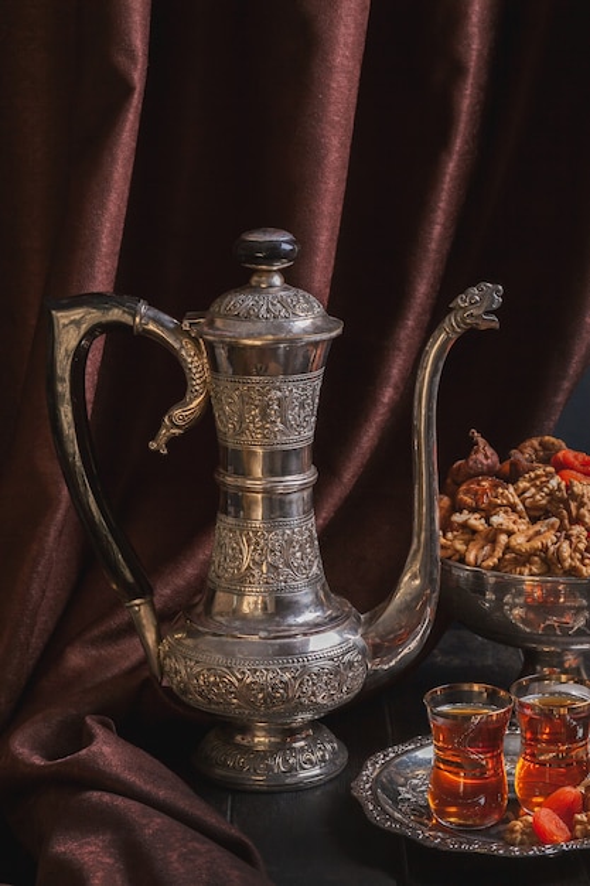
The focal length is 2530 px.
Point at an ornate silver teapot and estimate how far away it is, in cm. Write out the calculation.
Position in the image: (261, 518)
Opposite edges: (239, 238), (299, 786)
Span in the image = √((299 − 239)² + (786 − 238)²) = 551 px
Actual span ≈ 34.4 cm
Depth = focal length × actual span ÷ span in the image = 2530 × 34.4 ÷ 551 = 158.0 cm
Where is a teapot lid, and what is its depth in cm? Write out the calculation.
Position in the image: (265, 297)
Opposite edges: (186, 327), (302, 289)
Span in the image = √((302 − 186)² + (327 − 289)²) = 122 px
Actual span ≈ 7.5 cm
Depth = focal length × actual span ÷ span in the image = 2530 × 7.5 ÷ 122 = 155.5 cm
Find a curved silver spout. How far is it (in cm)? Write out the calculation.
Position in the image: (423, 558)
Opposite edges: (381, 682), (469, 289)
Span in the image = √((469 − 381)² + (682 − 289)²) = 403 px
Actual span ≈ 26.0 cm
Depth = focal length × actual span ÷ span in the image = 2530 × 26.0 ÷ 403 = 163.2 cm
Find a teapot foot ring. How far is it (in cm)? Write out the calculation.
Position in the image: (270, 756)
Opposite edges: (193, 757), (347, 756)
Span in the image = √((347 − 193)² + (757 − 756)²) = 154 px
Actual span ≈ 9.8 cm
Depth = focal length × actual span ÷ span in the image = 2530 × 9.8 ÷ 154 = 161.0 cm
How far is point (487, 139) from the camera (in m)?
1.824
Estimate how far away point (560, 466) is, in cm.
171.8
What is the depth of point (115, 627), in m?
1.730
